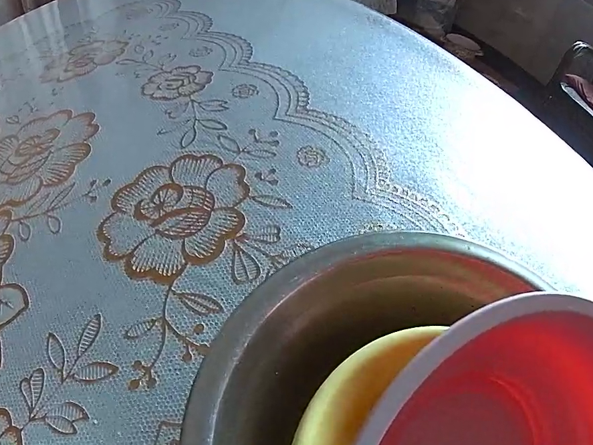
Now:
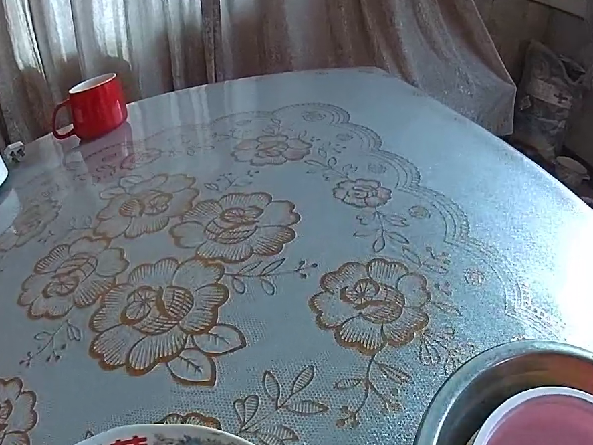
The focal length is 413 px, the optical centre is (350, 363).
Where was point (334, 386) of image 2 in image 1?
[125, 336]
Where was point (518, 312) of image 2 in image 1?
[371, 194]
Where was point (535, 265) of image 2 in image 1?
[396, 134]
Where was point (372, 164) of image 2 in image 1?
[195, 49]
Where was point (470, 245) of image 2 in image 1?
[309, 119]
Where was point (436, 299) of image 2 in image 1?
[257, 192]
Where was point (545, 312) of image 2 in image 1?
[409, 190]
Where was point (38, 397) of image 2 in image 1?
out of view
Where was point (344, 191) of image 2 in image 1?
[155, 84]
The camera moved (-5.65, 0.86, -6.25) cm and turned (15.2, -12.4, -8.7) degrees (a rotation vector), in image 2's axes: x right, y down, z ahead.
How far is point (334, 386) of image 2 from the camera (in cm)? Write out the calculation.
In image 1: (125, 336)
Lens distortion: too large to triangulate
Depth by eye ≈ 25.0 cm
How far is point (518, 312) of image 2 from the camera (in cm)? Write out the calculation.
In image 1: (371, 194)
Lens distortion: too large to triangulate
Depth by eye ≈ 29.8 cm
